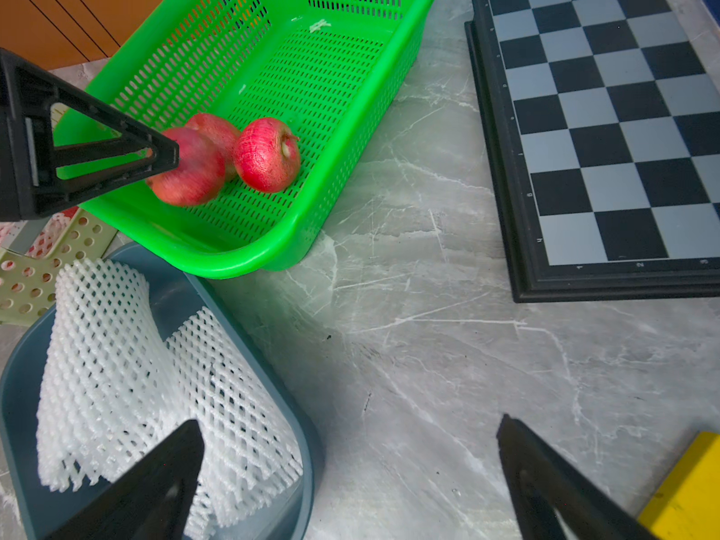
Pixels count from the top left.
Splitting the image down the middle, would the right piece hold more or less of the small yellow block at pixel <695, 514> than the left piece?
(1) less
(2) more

(2) more

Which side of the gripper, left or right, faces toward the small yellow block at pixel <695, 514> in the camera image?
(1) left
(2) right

(2) right

